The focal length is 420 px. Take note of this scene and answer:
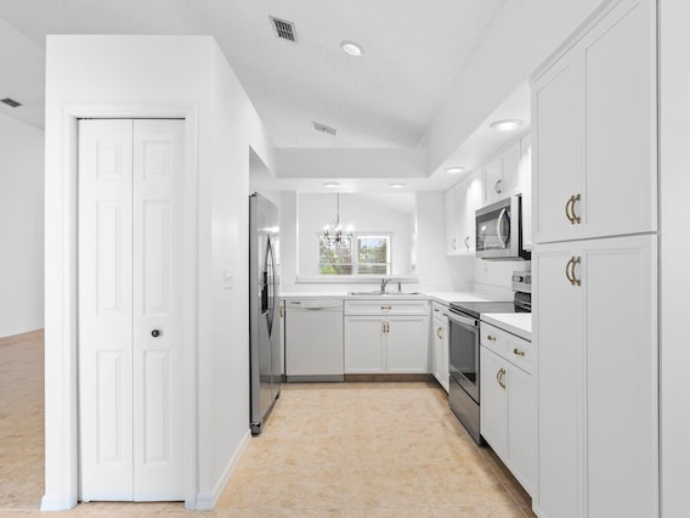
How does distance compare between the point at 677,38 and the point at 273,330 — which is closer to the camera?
the point at 677,38

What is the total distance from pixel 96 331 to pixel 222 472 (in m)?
1.01

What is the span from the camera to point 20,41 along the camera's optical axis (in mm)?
4385

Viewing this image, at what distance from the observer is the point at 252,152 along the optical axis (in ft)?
10.4

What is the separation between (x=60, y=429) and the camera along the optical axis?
2.15m

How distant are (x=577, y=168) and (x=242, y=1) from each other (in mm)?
2353

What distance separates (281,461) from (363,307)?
203 centimetres

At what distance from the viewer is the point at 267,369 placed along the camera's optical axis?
3.42m

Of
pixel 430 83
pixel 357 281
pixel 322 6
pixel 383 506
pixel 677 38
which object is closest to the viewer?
pixel 677 38

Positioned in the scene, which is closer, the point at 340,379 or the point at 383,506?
the point at 383,506

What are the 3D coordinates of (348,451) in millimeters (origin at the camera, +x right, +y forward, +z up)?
(22, 2786, -1277)

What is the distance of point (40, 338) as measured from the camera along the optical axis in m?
6.48

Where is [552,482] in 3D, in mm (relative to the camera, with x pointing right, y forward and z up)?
(883, 1763, -949)

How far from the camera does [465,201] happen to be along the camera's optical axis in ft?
13.6

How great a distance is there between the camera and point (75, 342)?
2176 millimetres

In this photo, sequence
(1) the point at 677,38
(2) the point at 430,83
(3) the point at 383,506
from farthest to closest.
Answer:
(2) the point at 430,83 → (3) the point at 383,506 → (1) the point at 677,38

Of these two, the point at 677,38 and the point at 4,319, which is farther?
the point at 4,319

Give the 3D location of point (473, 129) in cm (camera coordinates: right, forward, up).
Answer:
(86, 279, 87)

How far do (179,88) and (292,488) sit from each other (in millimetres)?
2204

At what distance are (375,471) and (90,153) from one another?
237 centimetres

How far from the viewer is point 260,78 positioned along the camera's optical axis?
385 cm

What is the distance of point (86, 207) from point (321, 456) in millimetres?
2006

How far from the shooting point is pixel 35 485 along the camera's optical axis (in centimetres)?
236
